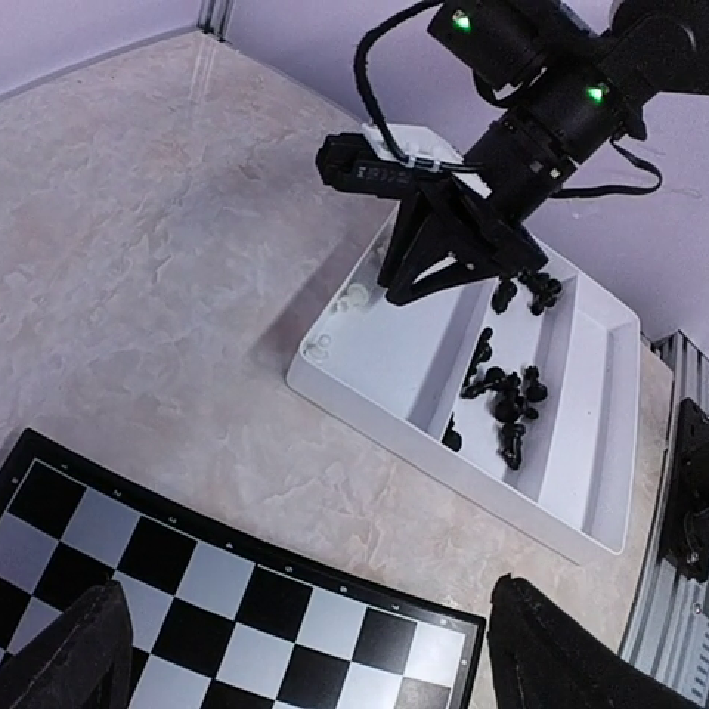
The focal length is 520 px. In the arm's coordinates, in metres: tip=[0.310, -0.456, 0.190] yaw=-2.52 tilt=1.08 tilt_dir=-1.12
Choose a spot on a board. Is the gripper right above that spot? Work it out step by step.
Board: at (245, 624)
Where the gripper would land: (209, 644)
Error right in the image ≈ 0.018 m
Error up in the image ≈ 0.012 m
Image right, in the arm's axes = (cos(yaw), sin(yaw)) = (cos(-2.52), sin(-2.52)) = (-0.813, -0.582)
Image up, in the arm's axes = (-sin(yaw), cos(yaw)) = (0.582, -0.813)
Move = error right × image right + error up × image up = 0.018 × (-0.813, -0.582) + 0.012 × (0.582, -0.813) = (-0.008, -0.020) m
Target = tip + move = (0.310, -0.456) + (-0.008, -0.020) = (0.302, -0.476) m
Distance to move = √((-0.008)² + (-0.020)²) = 0.022 m
Lined up (within 0.02 m)? 0.022 ≥ 0.02, so no
